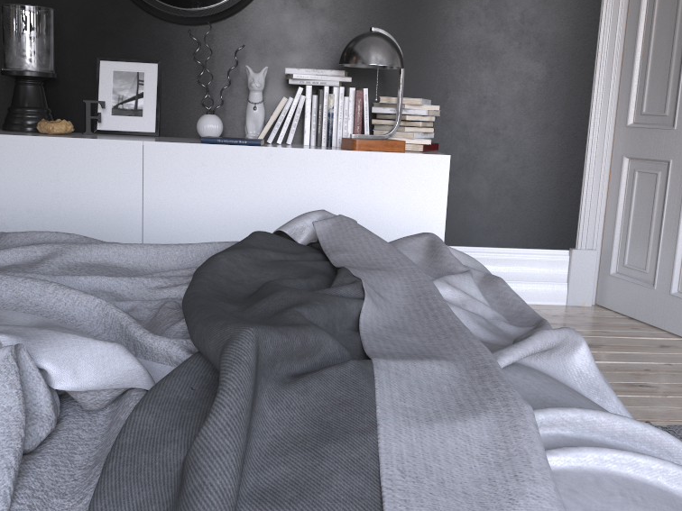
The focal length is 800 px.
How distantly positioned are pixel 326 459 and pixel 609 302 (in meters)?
4.11

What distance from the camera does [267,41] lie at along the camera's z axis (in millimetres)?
4355

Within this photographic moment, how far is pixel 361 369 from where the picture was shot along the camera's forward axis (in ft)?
3.49

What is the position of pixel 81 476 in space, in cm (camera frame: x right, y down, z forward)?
(-31, 26, 95)

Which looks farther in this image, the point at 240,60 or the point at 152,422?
the point at 240,60

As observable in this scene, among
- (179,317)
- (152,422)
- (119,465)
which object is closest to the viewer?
(119,465)

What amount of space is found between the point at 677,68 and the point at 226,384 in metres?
3.96

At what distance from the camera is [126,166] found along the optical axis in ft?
12.4

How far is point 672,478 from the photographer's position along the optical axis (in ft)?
3.31

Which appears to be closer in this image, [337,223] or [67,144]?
[337,223]

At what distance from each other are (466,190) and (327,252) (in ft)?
8.78

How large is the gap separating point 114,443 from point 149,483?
0.08 meters

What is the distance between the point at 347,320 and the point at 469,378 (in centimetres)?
30

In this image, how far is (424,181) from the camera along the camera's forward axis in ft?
12.8

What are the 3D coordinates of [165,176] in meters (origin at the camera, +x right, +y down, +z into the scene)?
(-0.83, -0.38, 3.80)

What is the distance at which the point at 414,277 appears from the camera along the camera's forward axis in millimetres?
1799

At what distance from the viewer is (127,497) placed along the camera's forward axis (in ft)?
2.74

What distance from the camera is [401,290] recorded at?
1.73m

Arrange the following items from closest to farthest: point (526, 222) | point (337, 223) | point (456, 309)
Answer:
point (456, 309) < point (337, 223) < point (526, 222)

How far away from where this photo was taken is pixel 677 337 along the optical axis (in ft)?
13.6

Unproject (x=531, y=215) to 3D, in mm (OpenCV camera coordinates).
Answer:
(1113, -232, 4669)

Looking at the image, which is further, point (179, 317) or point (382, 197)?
point (382, 197)

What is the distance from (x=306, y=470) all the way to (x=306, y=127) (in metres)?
3.39
